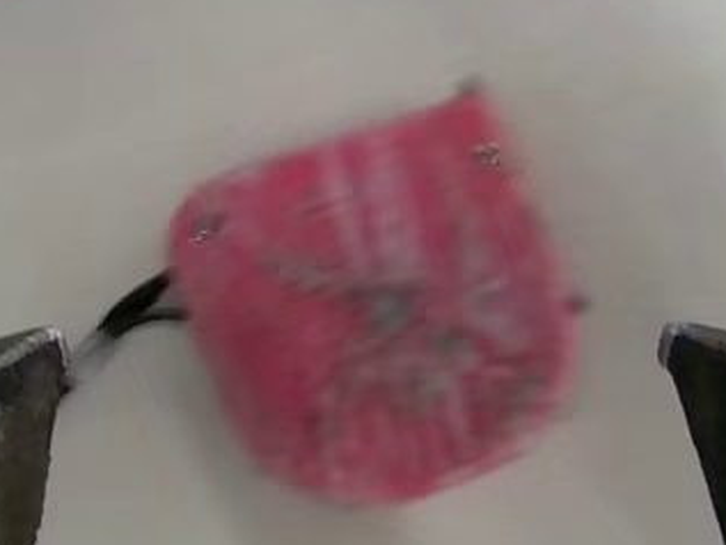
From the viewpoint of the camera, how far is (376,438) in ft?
0.452

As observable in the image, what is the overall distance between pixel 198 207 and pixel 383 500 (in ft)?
0.189

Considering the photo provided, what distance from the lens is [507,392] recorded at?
14.2 centimetres

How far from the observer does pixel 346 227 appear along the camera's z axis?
0.490 ft

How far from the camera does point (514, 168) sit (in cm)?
16.4

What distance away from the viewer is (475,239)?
152 millimetres

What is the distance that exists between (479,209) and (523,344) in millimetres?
25

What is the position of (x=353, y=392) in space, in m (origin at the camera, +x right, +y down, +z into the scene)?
(-0.002, 0.019, 0.139)

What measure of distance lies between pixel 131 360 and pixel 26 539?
0.217 feet

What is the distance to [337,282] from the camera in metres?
0.145

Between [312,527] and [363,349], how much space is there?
2.9 cm

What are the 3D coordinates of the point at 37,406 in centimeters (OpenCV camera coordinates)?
(-3.3, 1.4, 8.7)

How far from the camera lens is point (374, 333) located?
142 millimetres

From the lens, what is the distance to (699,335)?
3.92 inches

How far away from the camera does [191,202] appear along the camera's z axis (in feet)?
0.501

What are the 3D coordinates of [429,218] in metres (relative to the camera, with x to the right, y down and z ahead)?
(0.011, -0.009, 0.152)
